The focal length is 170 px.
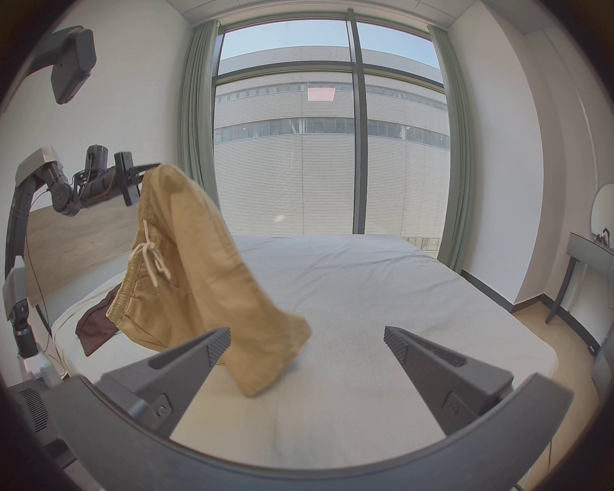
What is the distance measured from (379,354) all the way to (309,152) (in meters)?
1.532

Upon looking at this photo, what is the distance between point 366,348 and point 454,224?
1.578m

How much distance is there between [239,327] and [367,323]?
1.232ft

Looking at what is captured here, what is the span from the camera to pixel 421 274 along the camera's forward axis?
70.0 cm

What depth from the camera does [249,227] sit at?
1.577 metres

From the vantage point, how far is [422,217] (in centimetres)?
140.1

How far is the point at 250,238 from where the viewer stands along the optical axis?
4.474 feet

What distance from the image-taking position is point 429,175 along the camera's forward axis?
4.182 feet

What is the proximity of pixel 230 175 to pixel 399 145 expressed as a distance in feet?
5.247

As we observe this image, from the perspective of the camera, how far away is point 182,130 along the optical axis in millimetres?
1097

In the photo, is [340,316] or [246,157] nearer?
[340,316]

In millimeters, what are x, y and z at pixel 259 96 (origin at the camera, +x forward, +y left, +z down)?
(1209, 446, -1417)

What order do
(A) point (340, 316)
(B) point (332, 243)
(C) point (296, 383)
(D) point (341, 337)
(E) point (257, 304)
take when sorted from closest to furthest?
1. (E) point (257, 304)
2. (C) point (296, 383)
3. (D) point (341, 337)
4. (A) point (340, 316)
5. (B) point (332, 243)

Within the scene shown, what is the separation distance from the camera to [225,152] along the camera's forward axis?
1.363 metres

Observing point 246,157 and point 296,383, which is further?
point 246,157

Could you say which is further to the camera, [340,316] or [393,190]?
[393,190]

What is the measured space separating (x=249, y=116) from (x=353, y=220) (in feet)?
4.613

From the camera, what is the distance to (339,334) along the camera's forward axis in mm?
411

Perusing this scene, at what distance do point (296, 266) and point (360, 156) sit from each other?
108.5cm

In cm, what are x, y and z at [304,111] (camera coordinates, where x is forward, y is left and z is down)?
(126.1, 1.5, -123.0)

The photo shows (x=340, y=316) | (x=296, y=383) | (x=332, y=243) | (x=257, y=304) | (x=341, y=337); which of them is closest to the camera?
(x=257, y=304)

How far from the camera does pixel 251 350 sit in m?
0.215

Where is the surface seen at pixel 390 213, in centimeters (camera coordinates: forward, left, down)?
(141.5, -77.5, -30.1)
